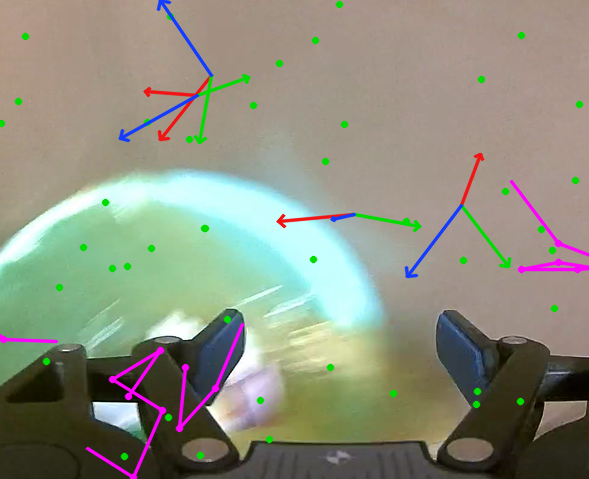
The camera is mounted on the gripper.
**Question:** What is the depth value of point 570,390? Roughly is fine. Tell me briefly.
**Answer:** It's roughly 77 mm from the lens.

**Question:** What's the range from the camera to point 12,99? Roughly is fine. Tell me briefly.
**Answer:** Roughly 325 mm.

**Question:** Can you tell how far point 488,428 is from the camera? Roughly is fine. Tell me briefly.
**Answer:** Its depth is about 60 mm.

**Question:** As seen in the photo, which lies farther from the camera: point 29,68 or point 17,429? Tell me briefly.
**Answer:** I'd go with point 29,68.

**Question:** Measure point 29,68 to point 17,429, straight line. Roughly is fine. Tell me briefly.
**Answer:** Around 366 mm.

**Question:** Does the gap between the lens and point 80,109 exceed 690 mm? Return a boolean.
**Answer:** False

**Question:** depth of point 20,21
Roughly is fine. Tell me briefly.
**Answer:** The depth is 285 mm.

